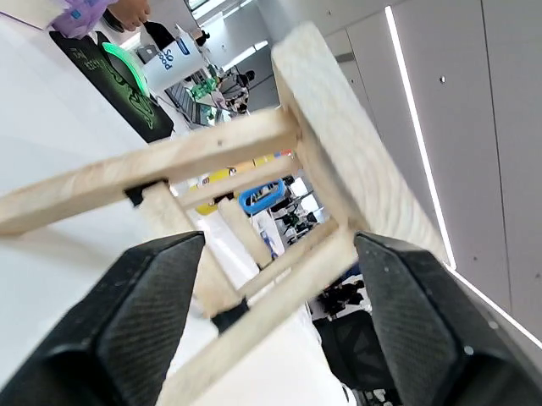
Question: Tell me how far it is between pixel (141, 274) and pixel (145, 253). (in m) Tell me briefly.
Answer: The estimated distance from pixel (145, 253) to pixel (141, 274) is 0.009m.

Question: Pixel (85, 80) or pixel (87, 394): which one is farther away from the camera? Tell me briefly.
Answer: From the camera's viewpoint, the farther of pixel (85, 80) and pixel (87, 394) is pixel (85, 80).

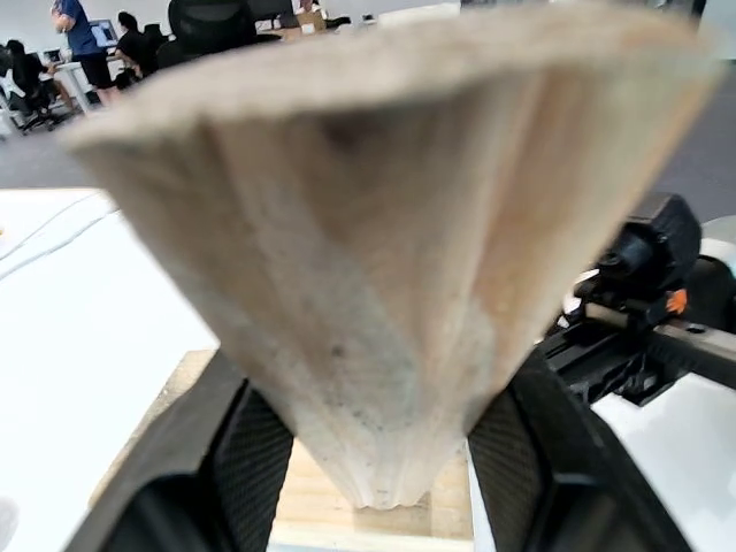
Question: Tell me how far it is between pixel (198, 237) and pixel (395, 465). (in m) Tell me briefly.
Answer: The estimated distance from pixel (395, 465) to pixel (198, 237) is 0.068m.

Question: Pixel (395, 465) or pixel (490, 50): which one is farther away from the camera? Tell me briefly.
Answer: From the camera's viewpoint, the farther of pixel (395, 465) and pixel (490, 50) is pixel (395, 465).

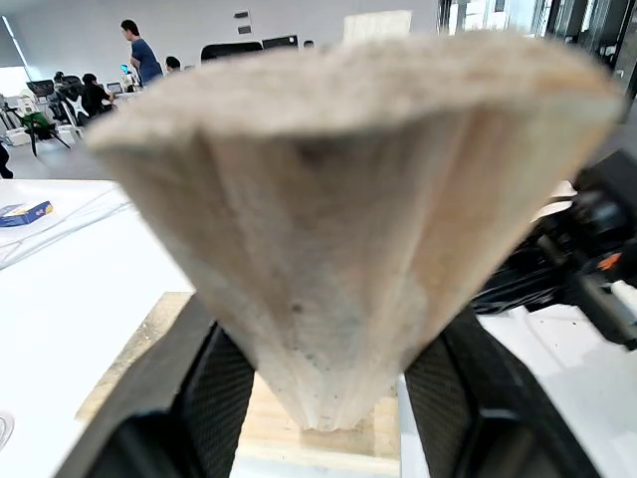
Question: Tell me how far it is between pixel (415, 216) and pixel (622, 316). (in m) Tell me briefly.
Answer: The estimated distance from pixel (622, 316) to pixel (415, 216) is 0.176m.

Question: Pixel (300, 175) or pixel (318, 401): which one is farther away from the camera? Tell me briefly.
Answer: From the camera's viewpoint, the farther of pixel (300, 175) and pixel (318, 401) is pixel (318, 401).

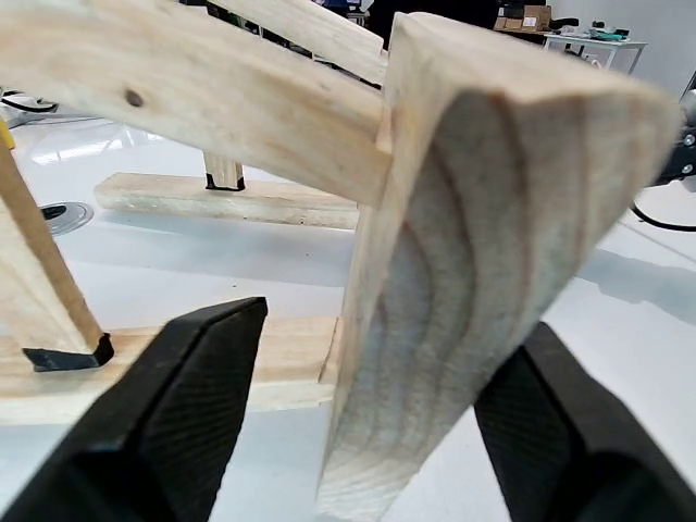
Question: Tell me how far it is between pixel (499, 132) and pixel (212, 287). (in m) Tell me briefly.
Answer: The estimated distance from pixel (212, 287) to pixel (499, 132) is 0.215m.

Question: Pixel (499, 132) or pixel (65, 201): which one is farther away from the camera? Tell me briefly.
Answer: From the camera's viewpoint, the farther of pixel (499, 132) and pixel (65, 201) is pixel (65, 201).

